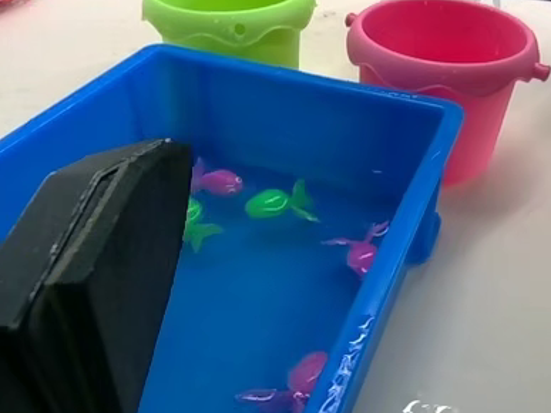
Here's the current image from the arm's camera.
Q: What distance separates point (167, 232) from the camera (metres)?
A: 0.09
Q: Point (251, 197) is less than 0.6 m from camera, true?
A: yep
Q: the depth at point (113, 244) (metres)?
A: 0.07
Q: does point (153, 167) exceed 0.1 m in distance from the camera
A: nope
